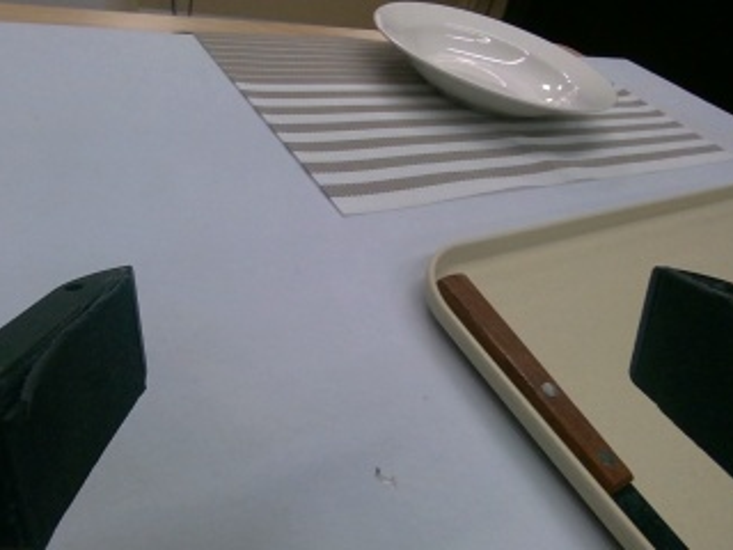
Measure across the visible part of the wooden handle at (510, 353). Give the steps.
Physical size ≈ 9.6 cm
Edge pixels: (445, 277), (623, 487)
Apparent size = √((623 - 445)² + (487 - 277)²) = 275 px
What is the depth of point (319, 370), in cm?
18.2
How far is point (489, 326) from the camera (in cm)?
19.6
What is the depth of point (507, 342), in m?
0.192
